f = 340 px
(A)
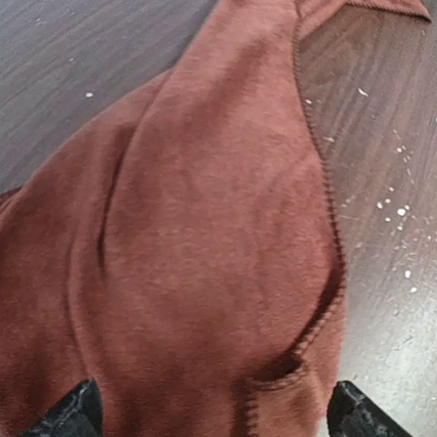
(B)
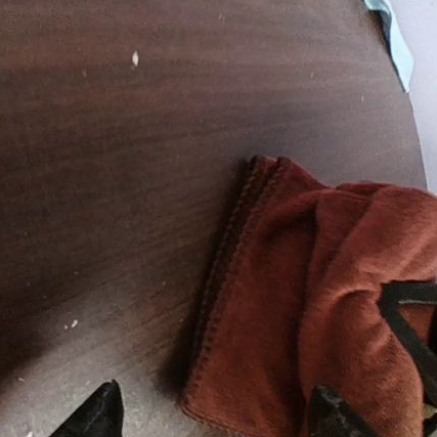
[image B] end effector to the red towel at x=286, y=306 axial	5.9 cm
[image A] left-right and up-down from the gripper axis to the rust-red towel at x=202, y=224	left 0.7 cm, then up 0.9 cm
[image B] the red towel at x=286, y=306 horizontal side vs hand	right
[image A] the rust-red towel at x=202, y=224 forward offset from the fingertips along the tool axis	10.8 cm
